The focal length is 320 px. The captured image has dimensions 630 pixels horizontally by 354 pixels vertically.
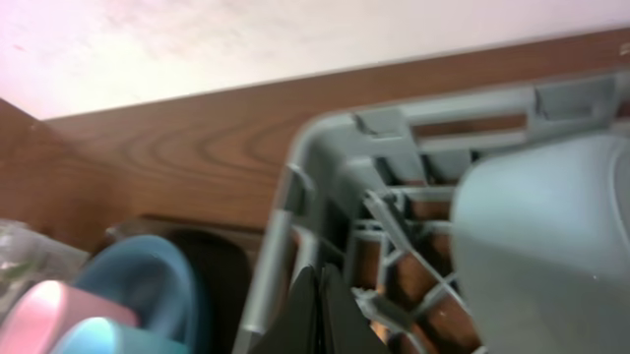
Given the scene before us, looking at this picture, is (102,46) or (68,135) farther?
(68,135)

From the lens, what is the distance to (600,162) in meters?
0.11

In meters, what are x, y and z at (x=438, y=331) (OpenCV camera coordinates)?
(0.082, 0.102, 0.206)

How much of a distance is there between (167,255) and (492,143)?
0.29m

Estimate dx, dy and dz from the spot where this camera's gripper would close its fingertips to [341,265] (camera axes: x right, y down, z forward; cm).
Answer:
(2.2, 3.1, 14.1)

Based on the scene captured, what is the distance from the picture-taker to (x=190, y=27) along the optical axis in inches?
15.55

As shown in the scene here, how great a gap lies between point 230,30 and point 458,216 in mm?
355

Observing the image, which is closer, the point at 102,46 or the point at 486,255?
the point at 486,255

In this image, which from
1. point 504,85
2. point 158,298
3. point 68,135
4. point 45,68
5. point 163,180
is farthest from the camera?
point 68,135

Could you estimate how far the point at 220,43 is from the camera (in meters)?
0.41

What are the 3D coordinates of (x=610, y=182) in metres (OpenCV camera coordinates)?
(0.100, 0.002, 0.106)

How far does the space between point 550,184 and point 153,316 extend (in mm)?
348

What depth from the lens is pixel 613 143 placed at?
113mm

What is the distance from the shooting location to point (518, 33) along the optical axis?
287 mm

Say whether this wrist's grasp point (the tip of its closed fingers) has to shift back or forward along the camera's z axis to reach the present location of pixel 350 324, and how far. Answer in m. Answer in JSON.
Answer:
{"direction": "back", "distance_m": 0.029}

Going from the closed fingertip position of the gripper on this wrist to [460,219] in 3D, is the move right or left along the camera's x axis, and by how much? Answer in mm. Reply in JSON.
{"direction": "right", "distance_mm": 57}

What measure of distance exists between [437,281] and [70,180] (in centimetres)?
64.7

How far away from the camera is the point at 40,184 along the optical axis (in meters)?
0.64

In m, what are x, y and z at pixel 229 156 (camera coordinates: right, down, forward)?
(-0.103, -0.023, 0.400)

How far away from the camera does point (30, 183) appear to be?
668 mm

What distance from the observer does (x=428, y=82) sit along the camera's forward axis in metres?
0.32

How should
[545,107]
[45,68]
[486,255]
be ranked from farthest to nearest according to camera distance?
1. [45,68]
2. [545,107]
3. [486,255]

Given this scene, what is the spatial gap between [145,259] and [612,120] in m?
0.38

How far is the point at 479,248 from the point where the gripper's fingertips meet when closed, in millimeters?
66

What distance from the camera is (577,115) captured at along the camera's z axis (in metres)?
0.15

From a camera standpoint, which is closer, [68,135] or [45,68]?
[45,68]

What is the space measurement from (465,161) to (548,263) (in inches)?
4.08
